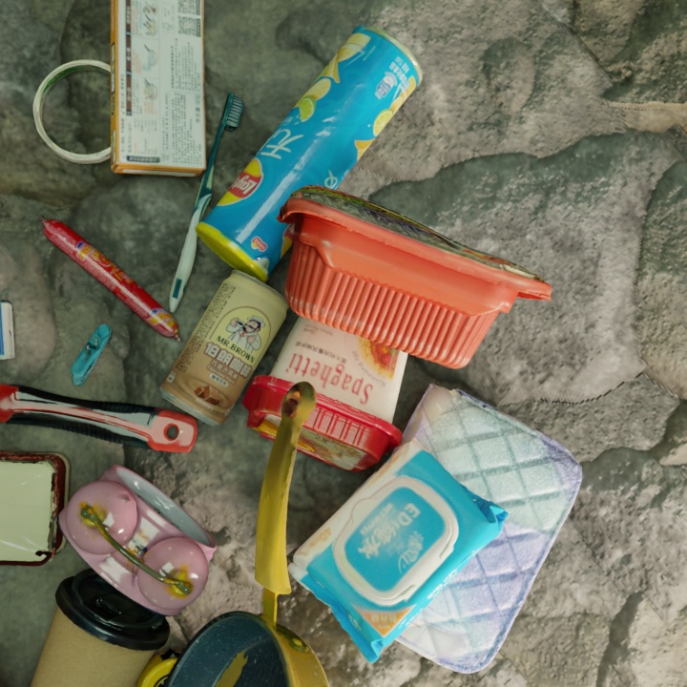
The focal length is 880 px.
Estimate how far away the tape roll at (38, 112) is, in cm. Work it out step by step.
Opposite edges: (78, 59), (78, 164)
Physical size across the view ≈ 8.7 cm
Apparent size = 164 − 59 = 105 px
Depth = focal length × physical size / apparent size = 880 × 8.7 / 105 = 72.9 cm
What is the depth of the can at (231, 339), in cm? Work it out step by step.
Opposite edges: (265, 283), (187, 413)
Physical size across the view ≈ 12.0 cm
Apparent size = √((265 − 187)² + (413 − 283)²) = 152 px
Depth = focal length × physical size / apparent size = 880 × 12.0 / 152 = 69.5 cm
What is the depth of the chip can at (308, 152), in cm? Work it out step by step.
Opposite edges: (399, 43), (225, 261)
Physical size across the view ≈ 22.3 cm
Apparent size = √((399 − 225)² + (261 − 43)²) = 279 px
Depth = focal length × physical size / apparent size = 880 × 22.3 / 279 = 70.3 cm
